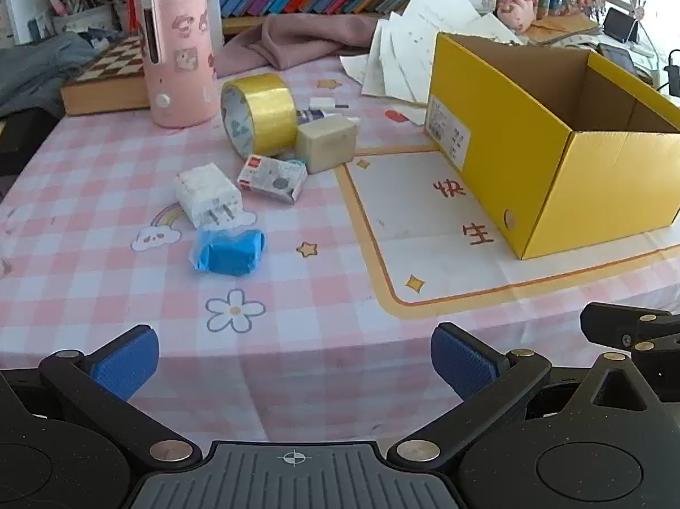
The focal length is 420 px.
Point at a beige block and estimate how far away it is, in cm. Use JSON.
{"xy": [327, 141], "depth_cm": 37.8}
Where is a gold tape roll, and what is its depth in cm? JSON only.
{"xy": [258, 105], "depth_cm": 35.4}
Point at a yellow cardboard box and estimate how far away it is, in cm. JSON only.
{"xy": [569, 151], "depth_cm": 23.4}
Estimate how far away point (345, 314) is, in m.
0.27
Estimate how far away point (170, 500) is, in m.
0.05
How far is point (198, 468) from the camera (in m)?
0.06
